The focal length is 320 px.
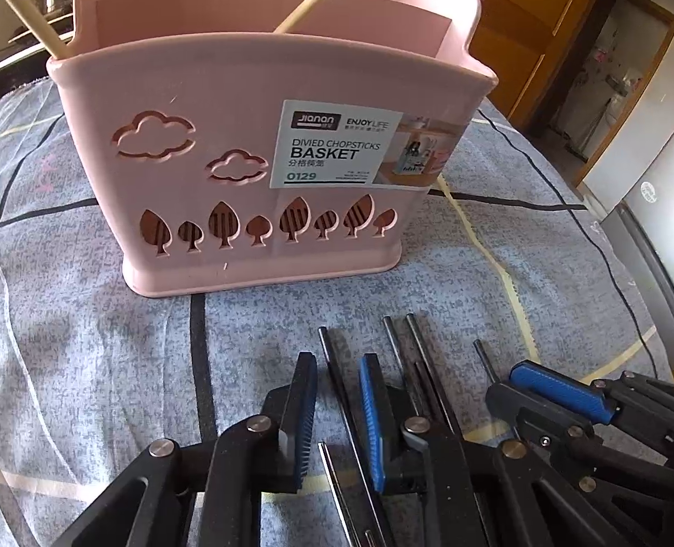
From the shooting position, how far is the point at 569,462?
0.077 m

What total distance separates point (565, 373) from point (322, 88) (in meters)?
0.195

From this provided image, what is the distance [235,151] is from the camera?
8.9 cm

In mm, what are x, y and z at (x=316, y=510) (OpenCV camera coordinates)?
(-8, 87, 93)

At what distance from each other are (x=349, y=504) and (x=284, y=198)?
0.117 m

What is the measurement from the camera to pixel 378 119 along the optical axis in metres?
0.091

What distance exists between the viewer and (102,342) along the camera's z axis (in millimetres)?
107

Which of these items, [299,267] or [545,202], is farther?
[545,202]

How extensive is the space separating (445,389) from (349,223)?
3.38 inches

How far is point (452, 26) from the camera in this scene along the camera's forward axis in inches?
3.94

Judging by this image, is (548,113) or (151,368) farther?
(548,113)

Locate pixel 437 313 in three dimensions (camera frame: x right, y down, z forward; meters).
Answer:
(0.051, 0.020, 0.155)

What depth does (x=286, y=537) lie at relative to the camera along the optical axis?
8.4 cm

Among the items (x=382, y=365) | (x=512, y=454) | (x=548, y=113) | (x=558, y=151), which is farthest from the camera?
(x=558, y=151)

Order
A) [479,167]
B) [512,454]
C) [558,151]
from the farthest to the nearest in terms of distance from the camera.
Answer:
[558,151], [479,167], [512,454]

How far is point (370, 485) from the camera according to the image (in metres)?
0.103

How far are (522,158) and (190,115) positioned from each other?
34.7cm

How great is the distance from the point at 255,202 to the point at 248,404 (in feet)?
0.247

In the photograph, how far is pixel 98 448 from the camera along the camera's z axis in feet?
0.273

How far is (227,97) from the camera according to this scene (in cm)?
7.2

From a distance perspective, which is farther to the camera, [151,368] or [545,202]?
[545,202]

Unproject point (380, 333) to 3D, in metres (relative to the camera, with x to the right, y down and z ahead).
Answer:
(0.020, 0.027, 0.142)

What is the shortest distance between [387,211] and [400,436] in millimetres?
93
